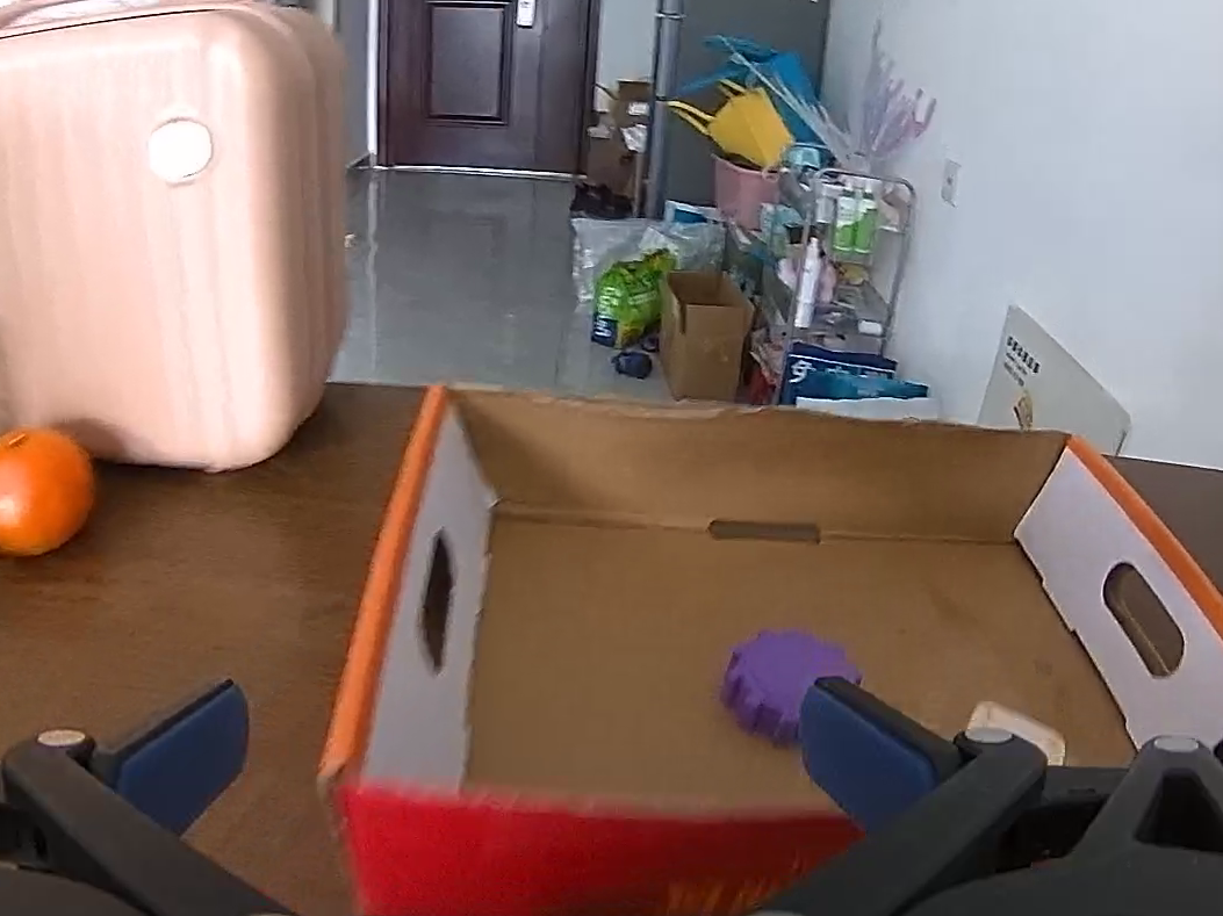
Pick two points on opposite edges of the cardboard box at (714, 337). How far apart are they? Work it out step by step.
True size: about 22.8 cm
Opposite edges: (662, 334), (747, 339)
Size in the image = sqrt((747 - 662)^2 + (339 - 334)^2) = 85 px
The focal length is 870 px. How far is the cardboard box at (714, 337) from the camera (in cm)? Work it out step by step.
Depth = focal length * true size / size in the image = 870 * 22.8 / 85 = 233.4 cm
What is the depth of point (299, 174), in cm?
37.9
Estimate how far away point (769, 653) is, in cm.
32.3
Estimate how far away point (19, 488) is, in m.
0.350
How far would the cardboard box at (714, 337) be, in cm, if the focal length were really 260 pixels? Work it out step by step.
Depth = focal length * true size / size in the image = 260 * 22.8 / 85 = 69.7 cm
